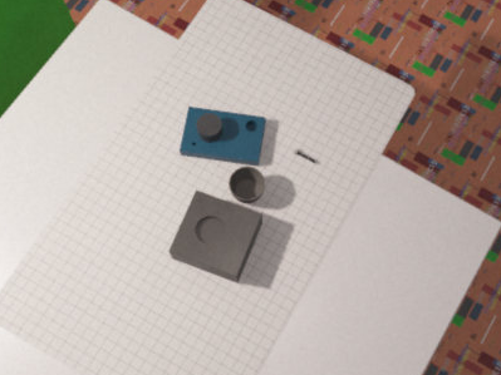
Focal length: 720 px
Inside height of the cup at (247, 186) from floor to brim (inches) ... 1.3
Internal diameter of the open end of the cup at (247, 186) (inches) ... 2.0
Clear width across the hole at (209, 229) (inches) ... 1.6
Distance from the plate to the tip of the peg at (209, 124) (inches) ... 1.0
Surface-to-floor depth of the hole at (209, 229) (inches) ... 0.3
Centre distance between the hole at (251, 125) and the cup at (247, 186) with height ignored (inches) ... 4.0
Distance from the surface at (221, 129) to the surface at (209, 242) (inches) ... 6.9
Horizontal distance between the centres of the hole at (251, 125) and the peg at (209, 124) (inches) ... 2.5
